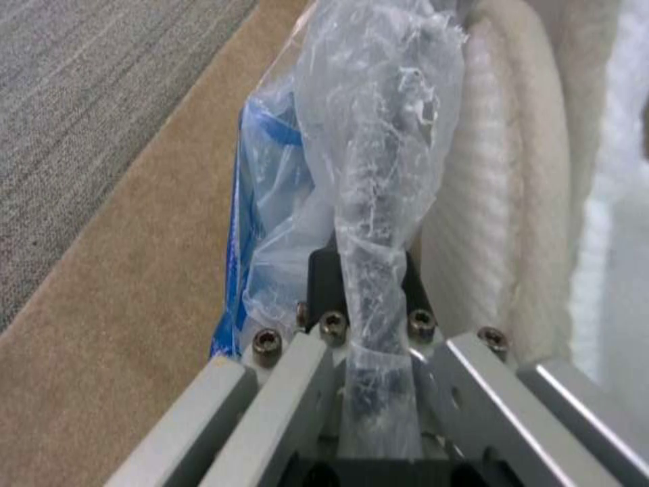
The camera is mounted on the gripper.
* **the spot at x=82, y=213 to the spot at x=44, y=310 depth separation (centimetres):** 5.8
* **the spot at x=267, y=29 distance to camera (centimetres):** 66.3
* **the spot at x=74, y=394 depth value (centimetres):** 34.1
* **depth at the spot at x=135, y=88 (centimetres):** 52.2
* **measured depth of the spot at x=105, y=28 (centimetres):** 55.6
* **the spot at x=50, y=430 depth value (centimetres):** 32.4
